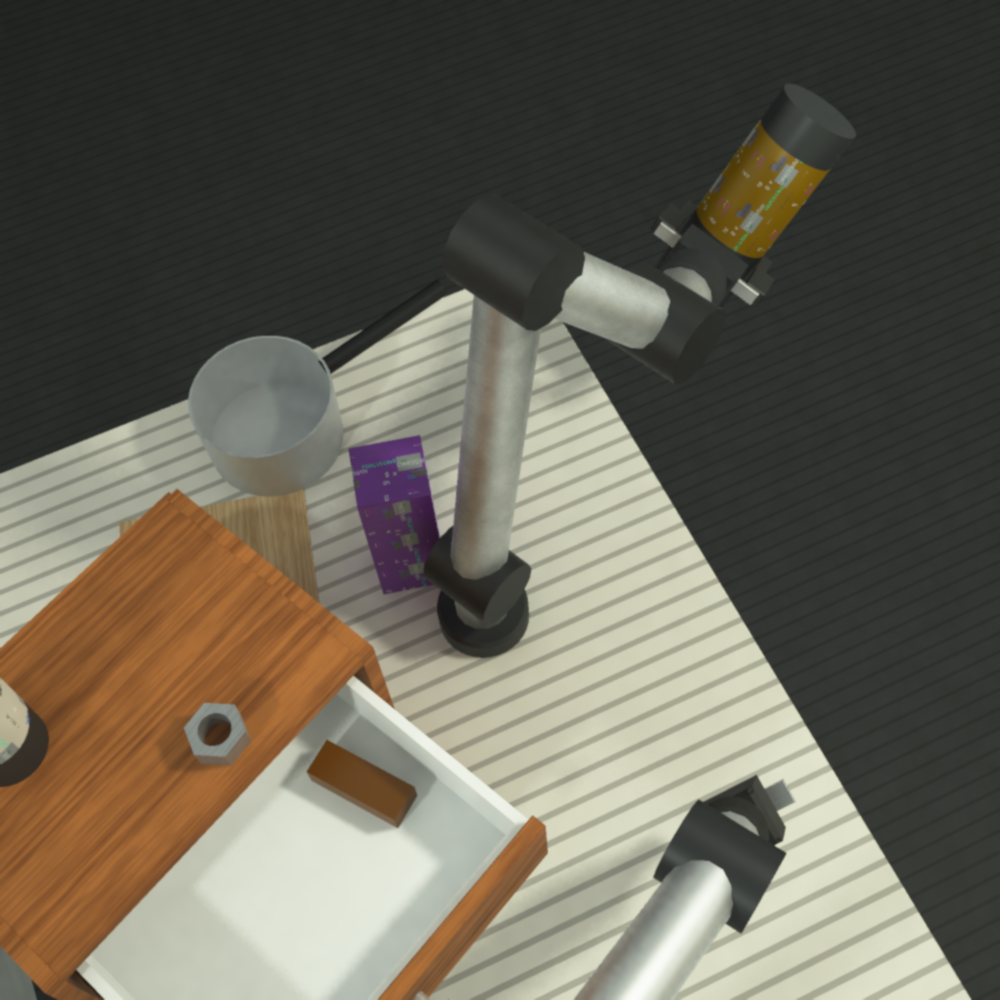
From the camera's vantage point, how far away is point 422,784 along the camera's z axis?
1040 mm

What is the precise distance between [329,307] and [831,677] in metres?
1.260

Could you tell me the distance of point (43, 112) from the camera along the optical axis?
10.297ft

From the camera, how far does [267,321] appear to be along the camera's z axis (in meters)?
2.811

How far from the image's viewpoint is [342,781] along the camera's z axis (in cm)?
102.1

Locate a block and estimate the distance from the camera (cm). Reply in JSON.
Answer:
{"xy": [362, 783], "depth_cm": 101.9}

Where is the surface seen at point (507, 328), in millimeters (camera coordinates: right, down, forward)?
(6, -140, 1101)

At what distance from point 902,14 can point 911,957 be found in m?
2.465

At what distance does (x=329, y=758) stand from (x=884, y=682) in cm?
155.6

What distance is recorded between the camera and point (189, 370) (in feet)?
9.058

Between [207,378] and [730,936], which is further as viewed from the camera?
[207,378]

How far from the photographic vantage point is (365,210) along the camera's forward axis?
115.86 inches

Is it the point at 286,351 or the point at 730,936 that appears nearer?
the point at 730,936

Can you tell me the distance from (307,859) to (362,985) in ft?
0.334

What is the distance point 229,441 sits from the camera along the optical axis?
5.427ft

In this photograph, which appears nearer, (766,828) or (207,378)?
(766,828)

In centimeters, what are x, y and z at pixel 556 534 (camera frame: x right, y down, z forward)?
(6.6, 4.0, 157.5)

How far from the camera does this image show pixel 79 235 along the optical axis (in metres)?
2.952

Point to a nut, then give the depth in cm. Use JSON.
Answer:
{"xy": [208, 720], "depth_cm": 96.7}
